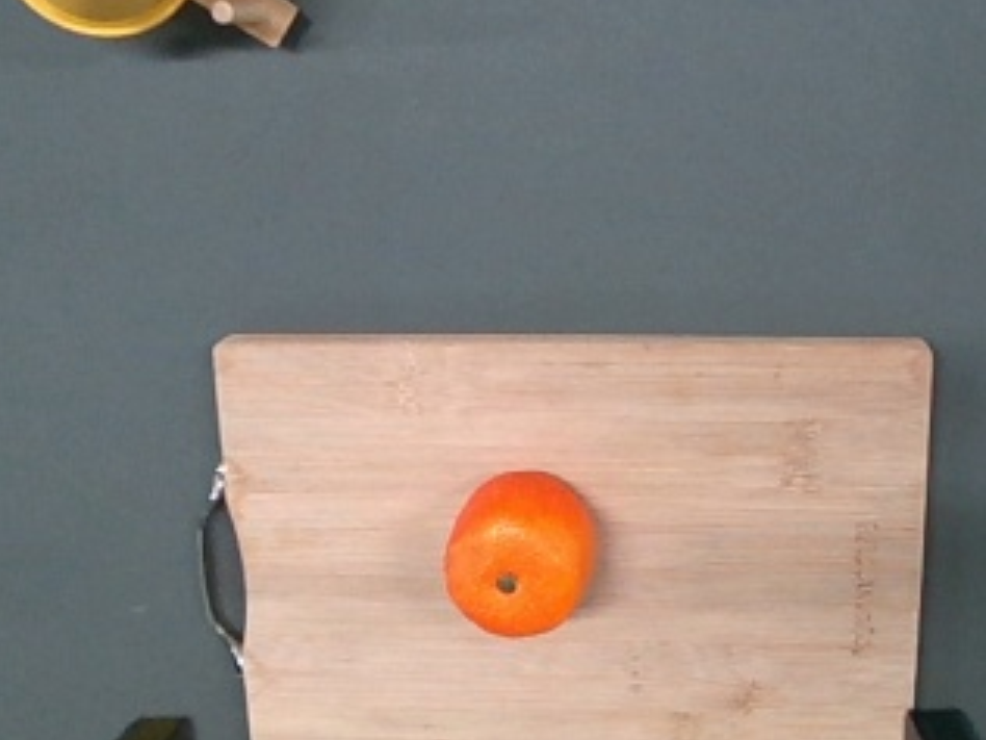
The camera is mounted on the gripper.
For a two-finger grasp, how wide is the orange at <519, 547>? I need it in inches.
2.7 inches
